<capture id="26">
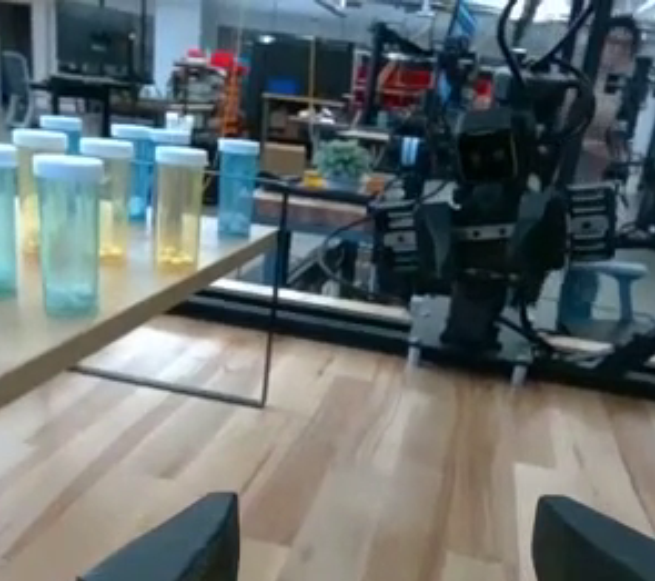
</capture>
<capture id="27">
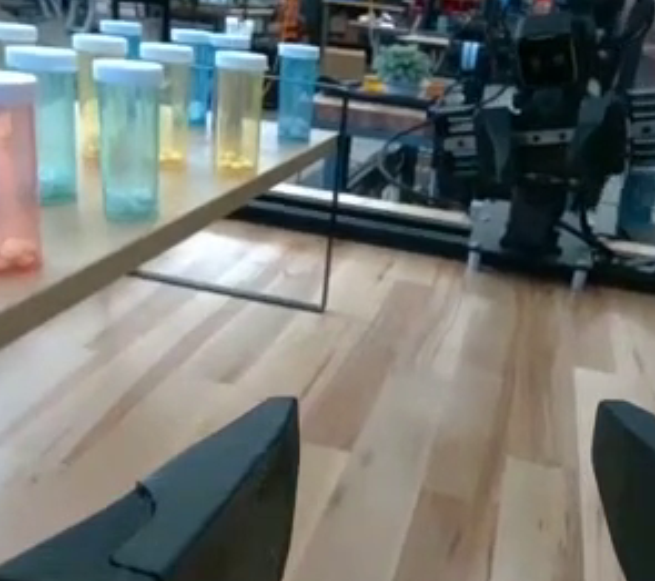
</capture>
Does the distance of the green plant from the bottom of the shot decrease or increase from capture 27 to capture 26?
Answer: decrease
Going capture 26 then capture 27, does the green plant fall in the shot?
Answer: no
